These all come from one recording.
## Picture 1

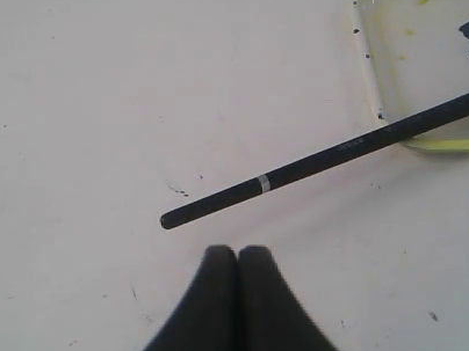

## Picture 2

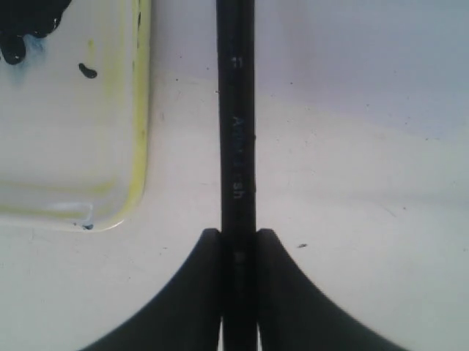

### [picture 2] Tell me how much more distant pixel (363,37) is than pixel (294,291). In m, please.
0.099 m

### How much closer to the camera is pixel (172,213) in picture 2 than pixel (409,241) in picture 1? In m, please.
0.081 m

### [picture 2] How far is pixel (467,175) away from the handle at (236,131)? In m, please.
0.149 m

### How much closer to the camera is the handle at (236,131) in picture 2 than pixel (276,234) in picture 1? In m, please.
0.191 m

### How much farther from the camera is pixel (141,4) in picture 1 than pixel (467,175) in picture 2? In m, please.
0.297 m

